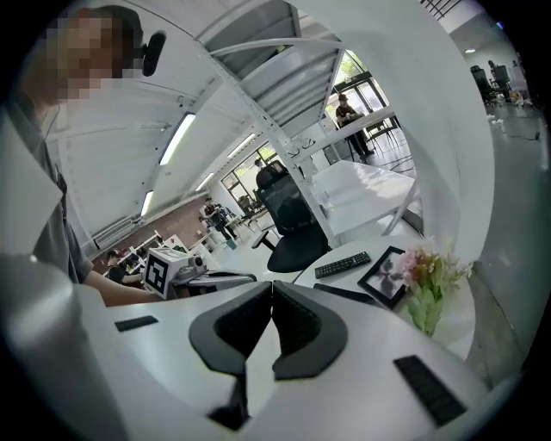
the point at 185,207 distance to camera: 14.3 feet
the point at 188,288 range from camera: 0.5 feet
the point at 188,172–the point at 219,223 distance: 6.4 feet
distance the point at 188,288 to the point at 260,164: 14.7 feet
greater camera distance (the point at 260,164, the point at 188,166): The point at 260,164
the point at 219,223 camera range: 13.3 feet
